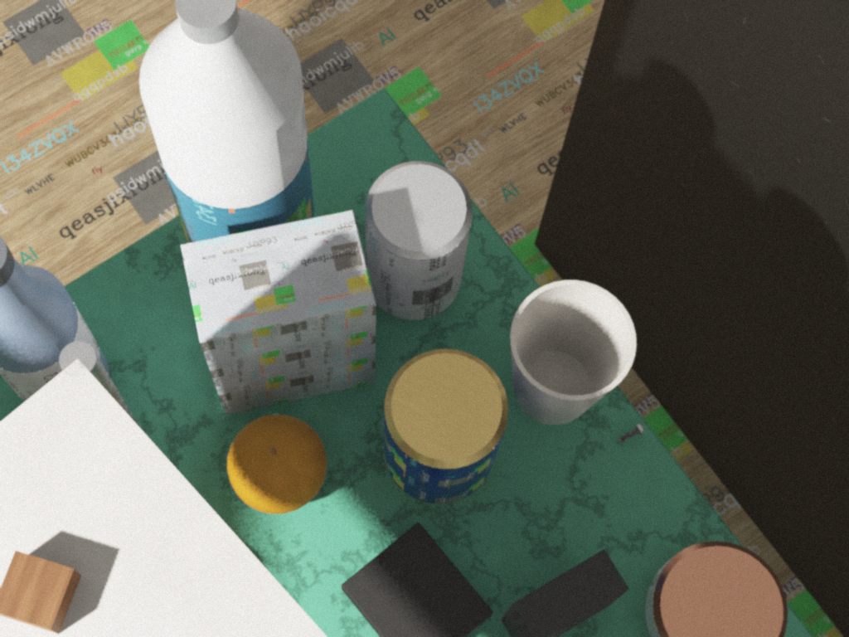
Q: Give the depth of pixel [511, 381] relative to the camera.
A: roughly 38.9 inches
Q: From the camera's point of view, which is nearer: the block seen at [37, 591] or the can seen at [416, 239]?
A: the block
Q: From this vantage point, how far off is the bolt seen at [632, 433]?
A: roughly 38.3 inches
Q: In this picture, how far from the camera is the box seen at [415, 591]?
A: roughly 36.1 inches
Q: Give me the depth of pixel [444, 566].
A: roughly 36.4 inches
Q: How far is it from the can seen at [416, 239] over to the block seen at [37, 591]?
A: roughly 13.7 inches
